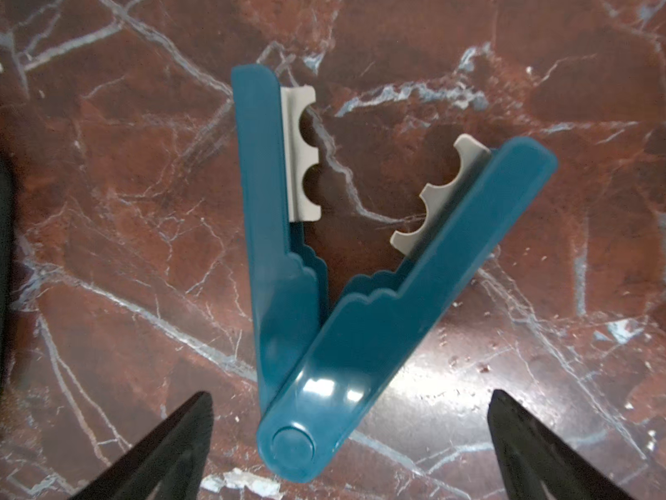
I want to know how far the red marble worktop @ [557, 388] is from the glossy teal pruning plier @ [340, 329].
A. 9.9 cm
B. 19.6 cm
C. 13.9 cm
A
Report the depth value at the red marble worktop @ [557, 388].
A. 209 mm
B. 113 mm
B
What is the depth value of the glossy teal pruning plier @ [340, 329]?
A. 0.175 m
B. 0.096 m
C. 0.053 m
B
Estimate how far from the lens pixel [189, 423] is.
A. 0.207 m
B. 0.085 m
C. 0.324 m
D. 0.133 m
B
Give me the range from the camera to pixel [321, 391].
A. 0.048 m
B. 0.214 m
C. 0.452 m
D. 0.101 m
D
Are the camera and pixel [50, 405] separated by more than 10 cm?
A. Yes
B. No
A
